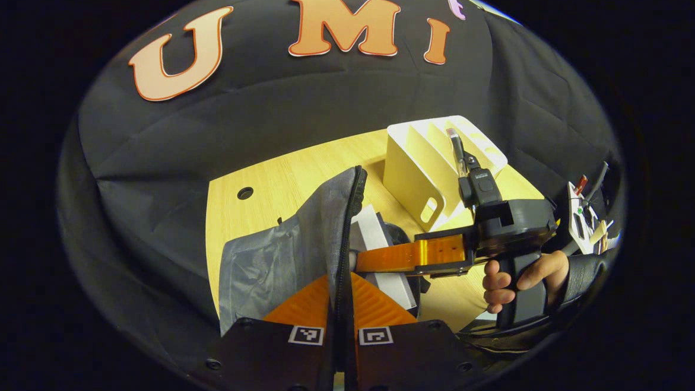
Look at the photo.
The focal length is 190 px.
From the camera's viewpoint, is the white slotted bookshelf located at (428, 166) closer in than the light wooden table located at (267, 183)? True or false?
true
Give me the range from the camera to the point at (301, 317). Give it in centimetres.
7.6cm
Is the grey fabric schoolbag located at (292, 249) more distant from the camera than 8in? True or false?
true
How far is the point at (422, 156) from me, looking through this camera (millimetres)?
459mm
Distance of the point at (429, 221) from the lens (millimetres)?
402mm
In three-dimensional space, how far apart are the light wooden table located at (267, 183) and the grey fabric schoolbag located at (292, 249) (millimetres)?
287mm
